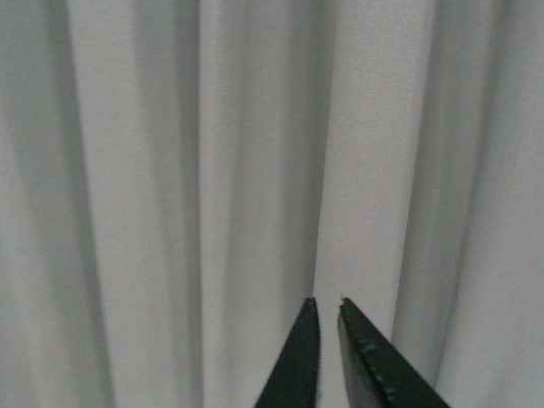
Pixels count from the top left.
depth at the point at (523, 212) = 30.1 cm.
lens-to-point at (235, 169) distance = 29.1 cm.
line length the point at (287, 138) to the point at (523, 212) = 18.5 cm.
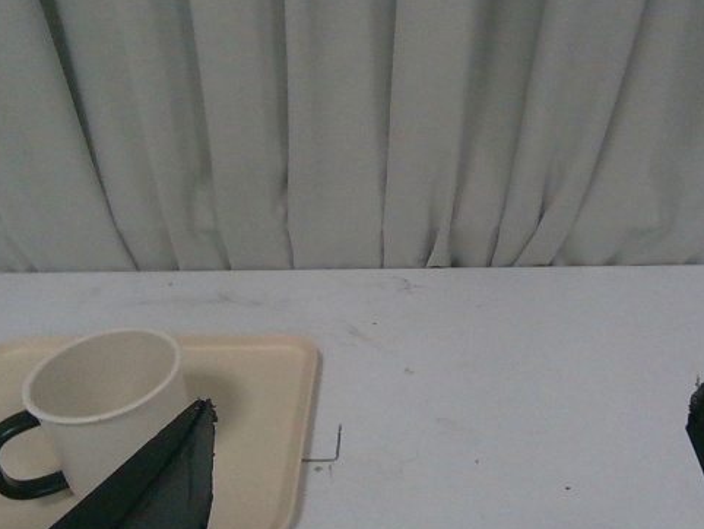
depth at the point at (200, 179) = 59.5 cm.
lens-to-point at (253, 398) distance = 48.6 cm.
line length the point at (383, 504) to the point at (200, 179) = 36.6 cm.
